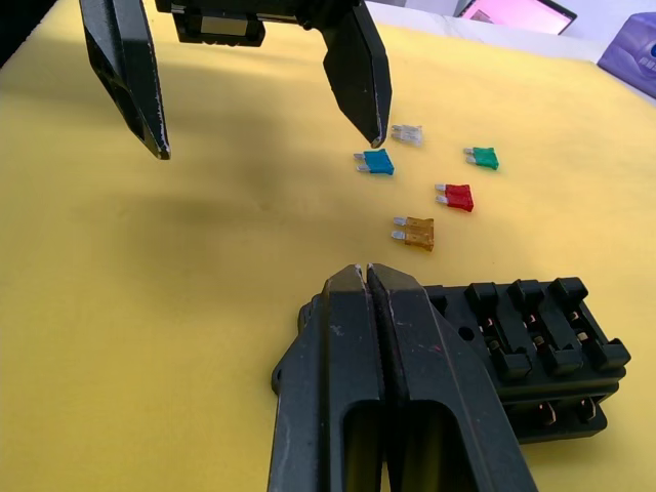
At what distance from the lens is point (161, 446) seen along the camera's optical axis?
99 millimetres

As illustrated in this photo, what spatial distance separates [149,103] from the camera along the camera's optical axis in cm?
11.2

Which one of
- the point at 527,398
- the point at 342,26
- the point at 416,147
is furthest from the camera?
the point at 416,147

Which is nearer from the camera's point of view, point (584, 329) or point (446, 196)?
point (584, 329)

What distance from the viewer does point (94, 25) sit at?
0.359 feet

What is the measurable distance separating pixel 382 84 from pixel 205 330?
0.11 m

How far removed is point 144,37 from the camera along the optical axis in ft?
0.37

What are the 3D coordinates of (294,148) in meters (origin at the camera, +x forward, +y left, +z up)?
(0.196, 0.015, 0.048)

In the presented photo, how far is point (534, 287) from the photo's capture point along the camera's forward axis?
12.3 cm

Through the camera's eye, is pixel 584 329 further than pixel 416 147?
No

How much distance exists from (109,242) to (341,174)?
10.3 cm

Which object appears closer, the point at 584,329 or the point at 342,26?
the point at 584,329

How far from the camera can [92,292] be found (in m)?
0.13

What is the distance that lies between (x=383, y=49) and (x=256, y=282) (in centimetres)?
9.9

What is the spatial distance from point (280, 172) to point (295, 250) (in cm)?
4.6

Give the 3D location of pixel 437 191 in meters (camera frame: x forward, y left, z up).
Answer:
(0.197, -0.056, 0.027)

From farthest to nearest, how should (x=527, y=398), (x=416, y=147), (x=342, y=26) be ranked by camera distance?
(x=416, y=147), (x=342, y=26), (x=527, y=398)

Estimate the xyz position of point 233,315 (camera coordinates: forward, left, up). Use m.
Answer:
(0.129, 0.029, -0.023)

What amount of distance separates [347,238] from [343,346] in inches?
4.00

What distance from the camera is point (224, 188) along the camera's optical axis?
0.551 ft

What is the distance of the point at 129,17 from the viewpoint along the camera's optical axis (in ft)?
0.37

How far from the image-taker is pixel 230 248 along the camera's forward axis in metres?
0.15

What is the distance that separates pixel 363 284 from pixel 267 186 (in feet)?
0.34
